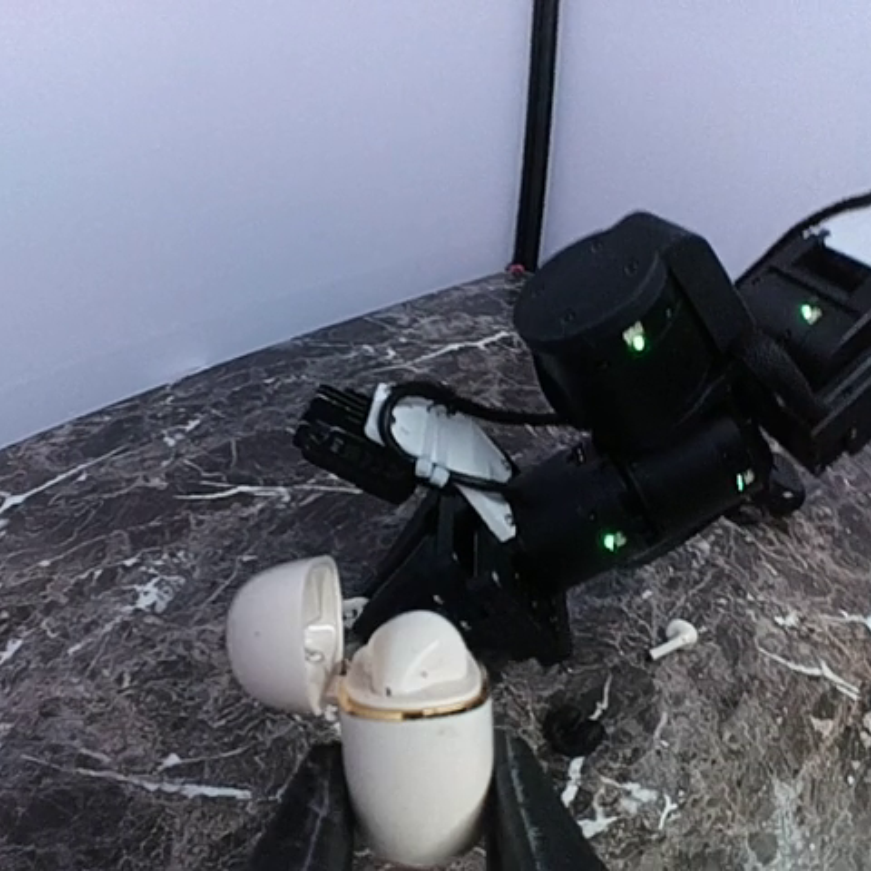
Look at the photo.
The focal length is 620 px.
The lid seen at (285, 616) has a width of 1.6 centimetres.
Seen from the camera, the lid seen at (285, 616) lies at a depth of 8.0 centimetres.
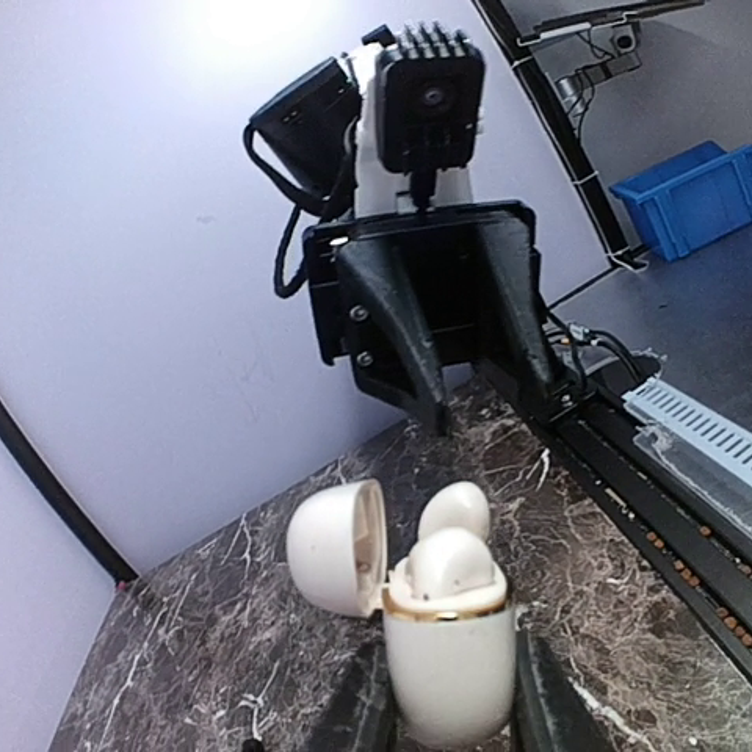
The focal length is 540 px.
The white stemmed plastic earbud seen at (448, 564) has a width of 1.4 centimetres.
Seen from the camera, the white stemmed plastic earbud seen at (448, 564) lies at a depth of 8.2 centimetres.
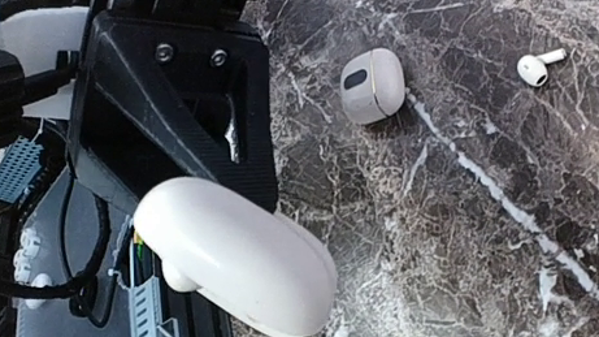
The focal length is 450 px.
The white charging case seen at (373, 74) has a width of 4.2 centimetres.
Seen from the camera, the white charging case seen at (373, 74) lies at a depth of 27.2 centimetres.
